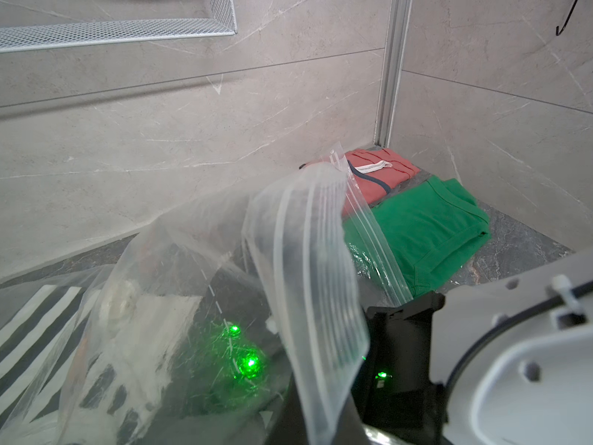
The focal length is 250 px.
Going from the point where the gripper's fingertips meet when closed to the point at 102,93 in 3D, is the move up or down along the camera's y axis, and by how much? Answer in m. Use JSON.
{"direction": "up", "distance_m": 0.235}

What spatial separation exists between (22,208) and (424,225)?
67.1 cm

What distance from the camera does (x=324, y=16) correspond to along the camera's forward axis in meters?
0.50

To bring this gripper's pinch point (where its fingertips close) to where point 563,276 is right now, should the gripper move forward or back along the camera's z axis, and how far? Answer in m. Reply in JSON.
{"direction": "back", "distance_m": 0.021}

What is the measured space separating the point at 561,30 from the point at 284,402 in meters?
0.64

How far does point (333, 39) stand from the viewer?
0.54 meters

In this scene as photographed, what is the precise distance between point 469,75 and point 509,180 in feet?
0.77

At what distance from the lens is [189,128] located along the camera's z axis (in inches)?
19.27

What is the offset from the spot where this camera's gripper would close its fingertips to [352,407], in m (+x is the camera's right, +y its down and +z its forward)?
(0.006, -0.004, -0.034)

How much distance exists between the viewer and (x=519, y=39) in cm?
41.5

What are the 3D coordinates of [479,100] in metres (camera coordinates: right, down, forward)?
(0.403, -0.251, 0.505)

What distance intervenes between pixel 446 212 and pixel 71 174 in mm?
665

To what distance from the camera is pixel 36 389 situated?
1.040 feet

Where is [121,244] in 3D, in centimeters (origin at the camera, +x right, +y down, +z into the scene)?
(-31.8, 3.7, 48.6)

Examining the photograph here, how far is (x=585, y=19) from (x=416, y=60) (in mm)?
298

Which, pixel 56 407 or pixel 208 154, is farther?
pixel 208 154

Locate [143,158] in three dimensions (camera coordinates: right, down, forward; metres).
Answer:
(-0.276, -0.111, 0.477)

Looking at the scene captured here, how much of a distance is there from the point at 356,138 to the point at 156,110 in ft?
1.66

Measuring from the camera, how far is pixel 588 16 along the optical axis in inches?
13.36

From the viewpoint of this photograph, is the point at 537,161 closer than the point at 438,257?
No

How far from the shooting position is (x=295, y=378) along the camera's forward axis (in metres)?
0.07

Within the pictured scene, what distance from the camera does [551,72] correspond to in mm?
395

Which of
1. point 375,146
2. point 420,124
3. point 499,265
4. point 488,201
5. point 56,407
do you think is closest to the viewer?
point 56,407

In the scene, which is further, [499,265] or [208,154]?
[208,154]

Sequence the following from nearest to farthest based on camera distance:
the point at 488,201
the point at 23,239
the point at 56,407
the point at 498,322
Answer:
the point at 498,322 < the point at 56,407 < the point at 23,239 < the point at 488,201

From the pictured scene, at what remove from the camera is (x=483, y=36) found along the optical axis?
459 millimetres

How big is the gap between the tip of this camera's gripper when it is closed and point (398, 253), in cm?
34.3
